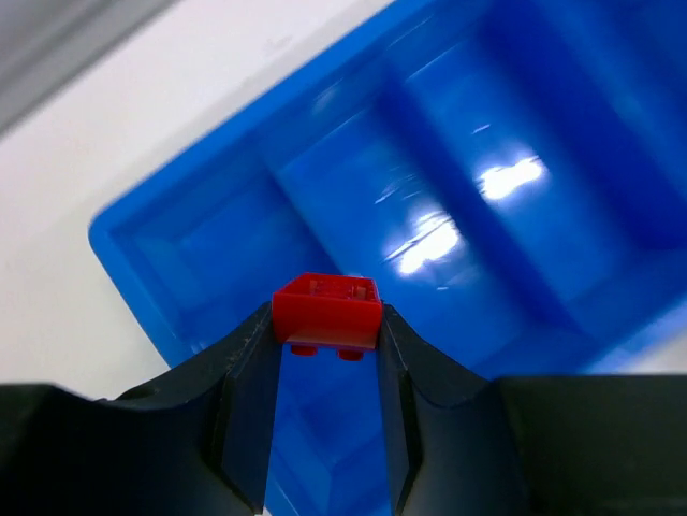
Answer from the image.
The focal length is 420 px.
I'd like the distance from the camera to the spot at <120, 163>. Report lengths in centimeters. 28.5 centimetres.
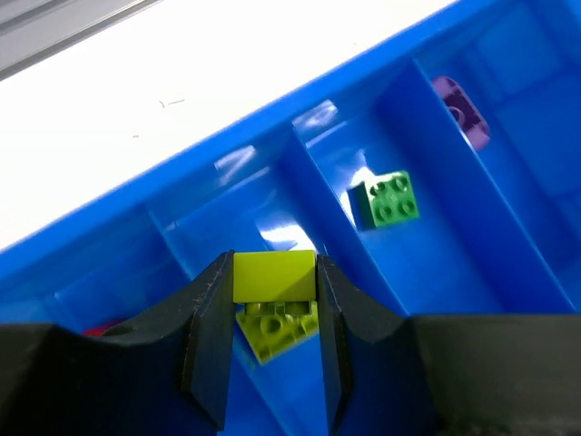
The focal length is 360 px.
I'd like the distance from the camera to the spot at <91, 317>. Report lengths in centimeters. 21.1 centimetres.
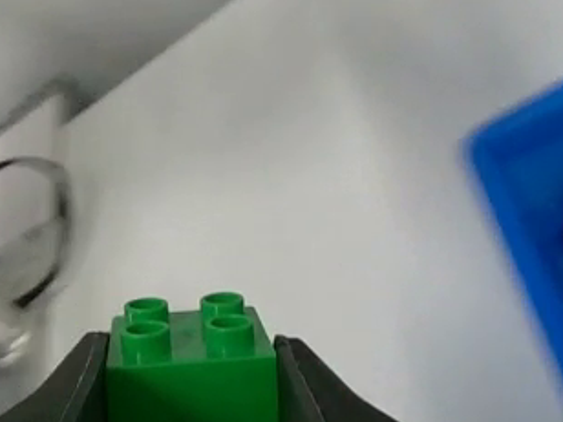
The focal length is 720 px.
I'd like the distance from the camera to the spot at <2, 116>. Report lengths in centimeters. 87.4 centimetres.
